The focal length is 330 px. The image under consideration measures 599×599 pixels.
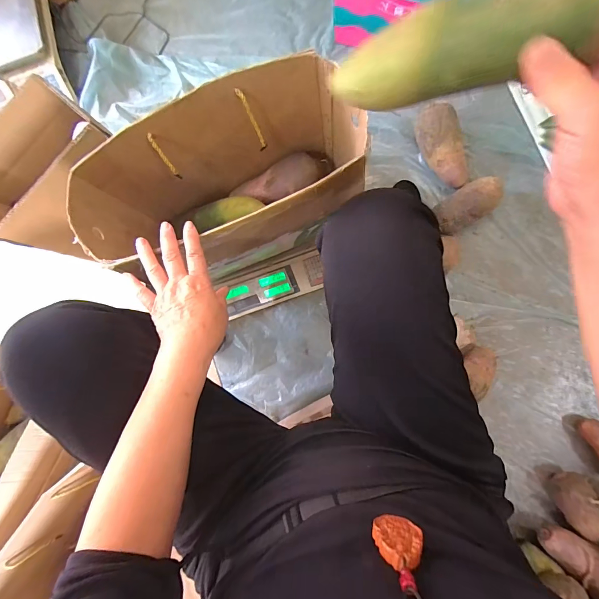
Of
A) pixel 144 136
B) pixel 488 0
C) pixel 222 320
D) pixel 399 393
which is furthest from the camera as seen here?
pixel 144 136

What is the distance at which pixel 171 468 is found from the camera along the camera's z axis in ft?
1.00

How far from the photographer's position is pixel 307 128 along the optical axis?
21.87 inches

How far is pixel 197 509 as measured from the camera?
36.3 centimetres

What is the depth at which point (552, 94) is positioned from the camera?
0.20 m

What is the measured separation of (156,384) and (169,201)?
0.42m

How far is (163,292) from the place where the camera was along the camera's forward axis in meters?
0.37

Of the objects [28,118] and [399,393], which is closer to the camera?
[399,393]

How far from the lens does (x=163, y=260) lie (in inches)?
15.07

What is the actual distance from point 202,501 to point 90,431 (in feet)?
0.46

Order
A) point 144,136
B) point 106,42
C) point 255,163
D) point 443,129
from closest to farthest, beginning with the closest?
point 144,136 < point 255,163 < point 443,129 < point 106,42

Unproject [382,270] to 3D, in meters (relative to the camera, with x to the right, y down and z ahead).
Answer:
(0.084, -0.029, 0.332)

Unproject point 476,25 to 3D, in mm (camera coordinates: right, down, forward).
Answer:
(113, -174, 211)

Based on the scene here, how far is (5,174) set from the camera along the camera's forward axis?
25.00 inches

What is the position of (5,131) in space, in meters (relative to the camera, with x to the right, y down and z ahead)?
(-0.527, -0.302, 0.594)

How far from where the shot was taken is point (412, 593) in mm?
196

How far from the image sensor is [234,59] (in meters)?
0.80

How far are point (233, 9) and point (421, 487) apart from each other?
1081 millimetres

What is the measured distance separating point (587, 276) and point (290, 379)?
58.6 cm

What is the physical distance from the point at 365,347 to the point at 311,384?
40.8 cm

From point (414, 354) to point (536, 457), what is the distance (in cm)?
57.4

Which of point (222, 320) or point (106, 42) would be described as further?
point (106, 42)

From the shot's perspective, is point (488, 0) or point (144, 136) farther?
point (144, 136)
